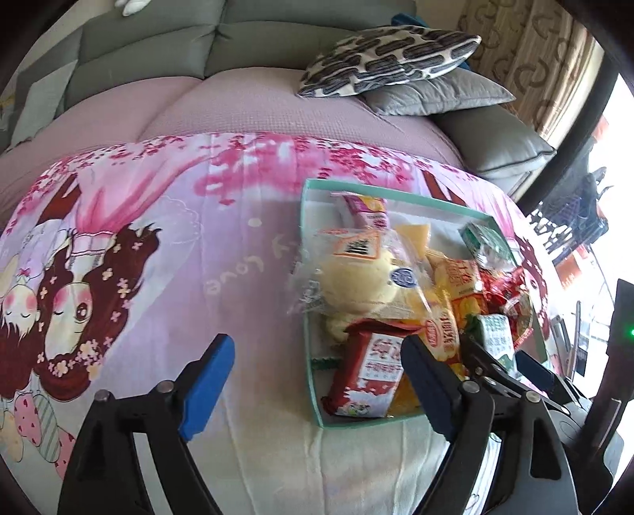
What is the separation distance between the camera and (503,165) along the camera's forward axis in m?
0.409

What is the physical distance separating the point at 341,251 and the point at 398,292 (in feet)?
0.141

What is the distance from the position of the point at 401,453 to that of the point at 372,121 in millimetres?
529

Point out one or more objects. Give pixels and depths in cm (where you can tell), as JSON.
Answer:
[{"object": "patterned cushion", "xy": [388, 59]}, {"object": "red biscuit pack", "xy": [372, 368], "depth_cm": 14.1}, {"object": "shallow teal-rimmed box", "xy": [304, 237]}]

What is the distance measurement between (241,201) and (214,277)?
9.7 centimetres

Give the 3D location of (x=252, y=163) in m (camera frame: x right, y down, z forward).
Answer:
(-0.082, -0.141, 0.284)

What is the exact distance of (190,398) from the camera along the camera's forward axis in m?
0.062

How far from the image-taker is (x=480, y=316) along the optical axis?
161 millimetres

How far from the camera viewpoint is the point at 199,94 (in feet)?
1.346

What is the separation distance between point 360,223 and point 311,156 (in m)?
0.160

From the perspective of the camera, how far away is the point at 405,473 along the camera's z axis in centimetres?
13.4

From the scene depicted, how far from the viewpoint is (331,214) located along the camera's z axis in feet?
0.846

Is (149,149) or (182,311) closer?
(182,311)

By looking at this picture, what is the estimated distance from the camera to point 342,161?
318 millimetres

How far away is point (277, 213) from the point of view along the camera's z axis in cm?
24.9

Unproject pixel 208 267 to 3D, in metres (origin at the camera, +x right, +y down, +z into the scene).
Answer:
(-0.095, -0.005, 0.201)

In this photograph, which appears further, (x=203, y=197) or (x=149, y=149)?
(x=149, y=149)

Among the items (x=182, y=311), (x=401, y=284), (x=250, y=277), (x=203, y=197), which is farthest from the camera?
(x=203, y=197)
